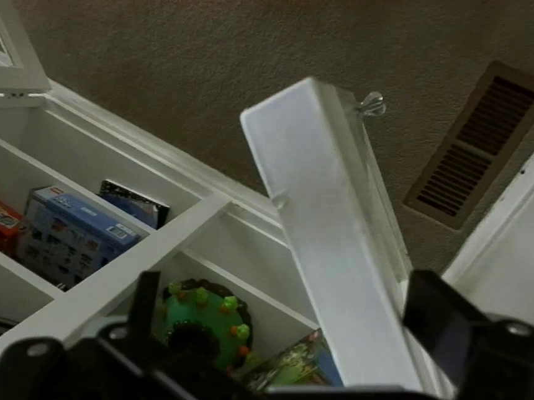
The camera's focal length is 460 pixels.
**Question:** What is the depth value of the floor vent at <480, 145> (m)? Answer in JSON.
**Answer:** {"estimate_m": 0.962}

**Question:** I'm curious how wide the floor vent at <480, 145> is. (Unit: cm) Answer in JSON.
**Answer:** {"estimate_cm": 13.8}

